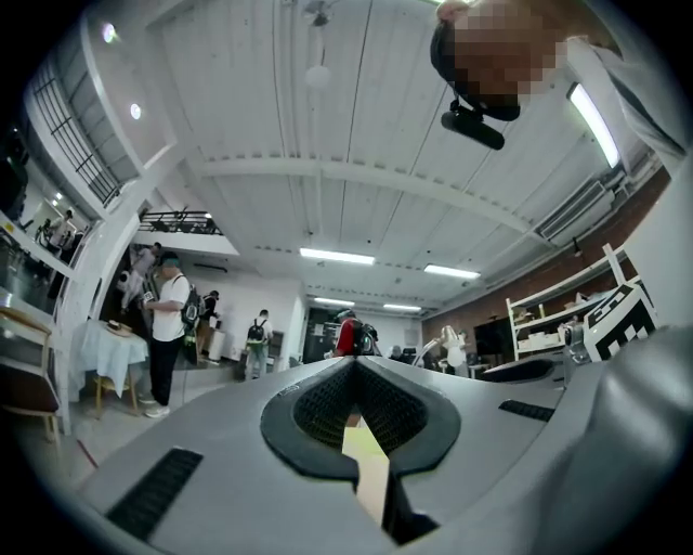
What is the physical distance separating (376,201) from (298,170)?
1.057 m

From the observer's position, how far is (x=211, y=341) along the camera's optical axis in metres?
3.095

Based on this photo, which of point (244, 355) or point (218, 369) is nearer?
point (218, 369)

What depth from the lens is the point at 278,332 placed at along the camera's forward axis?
12.524ft

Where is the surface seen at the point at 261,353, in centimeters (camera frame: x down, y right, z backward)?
(169.6, -203.2, -319.7)

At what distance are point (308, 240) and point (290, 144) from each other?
1718 mm

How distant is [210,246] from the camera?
319.5 cm

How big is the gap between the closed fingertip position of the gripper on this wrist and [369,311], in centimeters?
583.9

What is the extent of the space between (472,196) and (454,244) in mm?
1066

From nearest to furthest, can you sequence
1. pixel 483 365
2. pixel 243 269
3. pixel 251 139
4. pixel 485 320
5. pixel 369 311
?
1. pixel 251 139
2. pixel 483 365
3. pixel 485 320
4. pixel 243 269
5. pixel 369 311

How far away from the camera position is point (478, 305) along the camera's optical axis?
3.957m

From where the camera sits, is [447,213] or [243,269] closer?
[447,213]

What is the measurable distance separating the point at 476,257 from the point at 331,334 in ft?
16.589

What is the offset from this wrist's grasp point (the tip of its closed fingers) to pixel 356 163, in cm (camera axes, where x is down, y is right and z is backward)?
(-133.6, 3.6, -151.1)

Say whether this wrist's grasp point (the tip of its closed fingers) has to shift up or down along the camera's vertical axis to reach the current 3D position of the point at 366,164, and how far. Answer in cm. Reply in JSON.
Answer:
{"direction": "up", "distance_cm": 132.0}

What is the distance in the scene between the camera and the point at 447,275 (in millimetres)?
3689

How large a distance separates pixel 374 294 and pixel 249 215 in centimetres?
409.4

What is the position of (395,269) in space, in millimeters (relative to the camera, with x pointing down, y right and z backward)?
(-191, 973, -3658)

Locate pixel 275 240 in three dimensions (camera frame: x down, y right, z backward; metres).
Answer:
(-0.747, -1.528, -3.036)

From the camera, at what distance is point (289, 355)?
3927 mm

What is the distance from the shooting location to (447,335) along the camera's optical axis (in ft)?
1.568

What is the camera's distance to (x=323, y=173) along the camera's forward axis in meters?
1.576

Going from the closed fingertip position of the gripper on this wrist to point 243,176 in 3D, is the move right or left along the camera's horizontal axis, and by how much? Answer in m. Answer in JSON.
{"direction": "left", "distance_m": 1.484}

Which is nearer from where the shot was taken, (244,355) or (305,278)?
(244,355)

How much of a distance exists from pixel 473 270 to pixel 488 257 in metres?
0.561

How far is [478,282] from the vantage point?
3816 millimetres

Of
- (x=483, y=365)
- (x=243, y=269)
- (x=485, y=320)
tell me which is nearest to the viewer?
(x=483, y=365)
